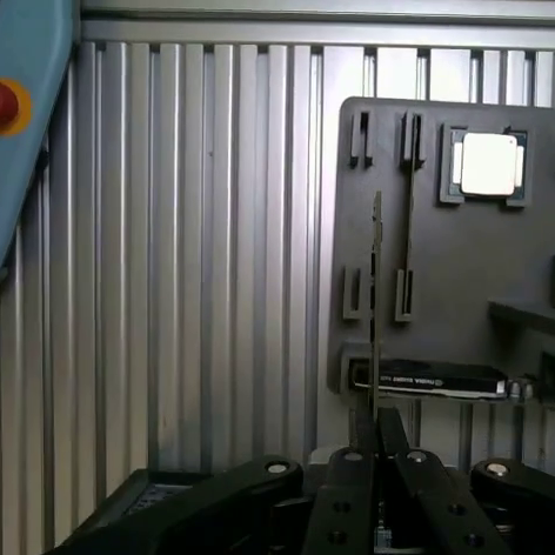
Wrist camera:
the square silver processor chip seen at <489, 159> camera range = 32.4 cm
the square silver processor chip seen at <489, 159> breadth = 4.9 cm
